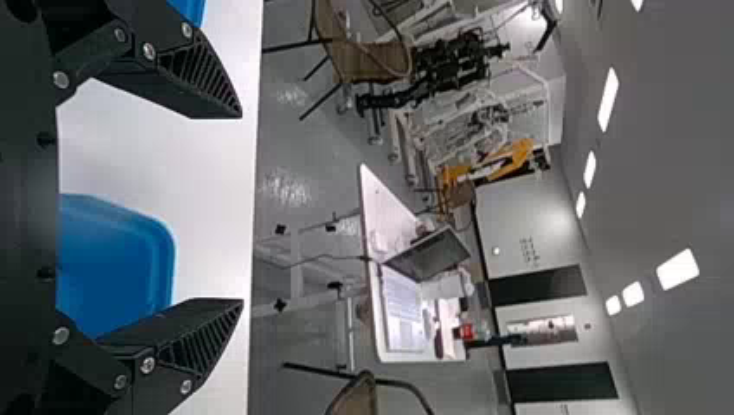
how far between point (677, 300) and point (594, 92)
Options: 308 cm | 635 cm | 149 cm | 1309 cm
308 cm
Taking point (371, 274) as the closer one, how much farther is point (336, 201)?
Options: 38 cm | 79 cm | 163 cm | 337 cm
163 cm
quick check: point (594, 92) or point (677, 300) closer to cam?
Options: point (594, 92) | point (677, 300)
point (677, 300)
Pick the farther one: point (352, 192) or point (589, 19).
Options: point (352, 192) | point (589, 19)
point (589, 19)
From where this photo was taken, how far away is point (125, 246)?
Options: 29 cm | 14 cm
29 cm
Based on this photo, what's the distance between point (125, 246) and point (352, 192)?
Options: 125 cm | 268 cm
268 cm
